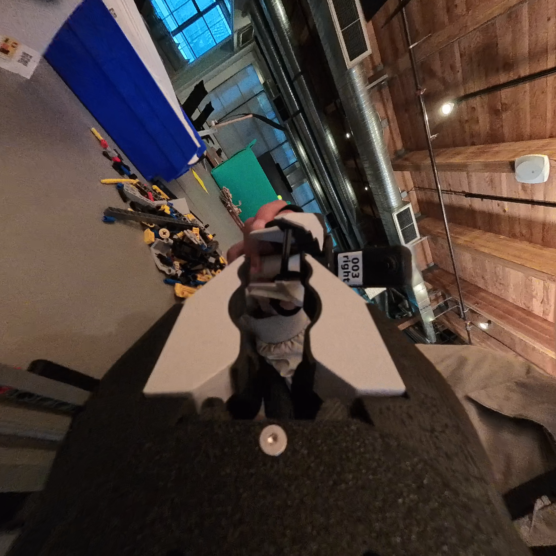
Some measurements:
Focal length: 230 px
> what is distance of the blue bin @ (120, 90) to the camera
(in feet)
1.1 feet
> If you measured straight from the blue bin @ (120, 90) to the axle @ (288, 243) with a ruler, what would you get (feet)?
1.2 feet
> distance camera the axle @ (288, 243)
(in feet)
0.5 feet
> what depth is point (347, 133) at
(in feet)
14.8 feet
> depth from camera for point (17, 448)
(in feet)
0.3 feet
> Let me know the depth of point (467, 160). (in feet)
8.8 feet
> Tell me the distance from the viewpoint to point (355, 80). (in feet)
9.6 feet
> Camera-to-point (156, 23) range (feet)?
14.8 feet
